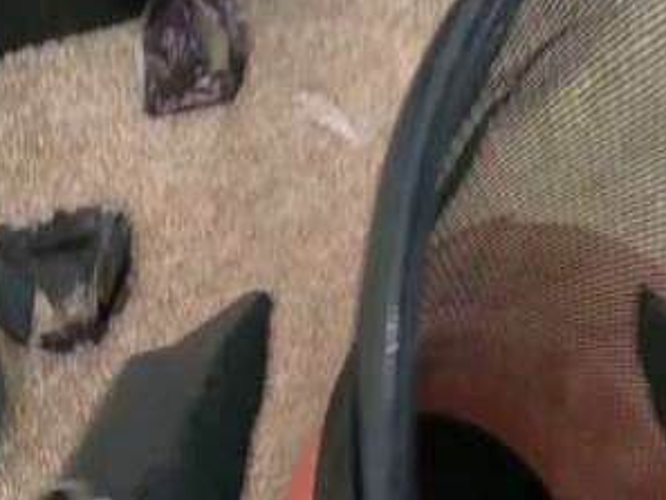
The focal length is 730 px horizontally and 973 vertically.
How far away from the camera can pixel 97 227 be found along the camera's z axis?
371mm

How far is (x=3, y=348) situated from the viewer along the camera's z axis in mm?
344

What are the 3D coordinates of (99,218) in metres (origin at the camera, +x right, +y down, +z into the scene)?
(-0.114, -0.011, 0.373)

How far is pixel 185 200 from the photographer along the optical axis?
394 mm

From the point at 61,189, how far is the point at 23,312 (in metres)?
0.05

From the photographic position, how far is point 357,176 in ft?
1.40

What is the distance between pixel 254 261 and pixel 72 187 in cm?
9.3

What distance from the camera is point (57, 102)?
392 mm

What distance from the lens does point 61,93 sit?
0.39m

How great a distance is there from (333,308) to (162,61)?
13.5 cm

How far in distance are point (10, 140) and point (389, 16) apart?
22.8 cm

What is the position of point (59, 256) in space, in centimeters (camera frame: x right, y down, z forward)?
(-13.0, 0.3, 36.2)

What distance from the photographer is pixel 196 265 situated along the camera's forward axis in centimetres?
38.4

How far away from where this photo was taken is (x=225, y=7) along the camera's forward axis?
0.42 m

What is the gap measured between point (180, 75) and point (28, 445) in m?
0.17

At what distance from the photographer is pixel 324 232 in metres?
0.41

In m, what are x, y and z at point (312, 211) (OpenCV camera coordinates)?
(-0.010, -0.015, 0.414)
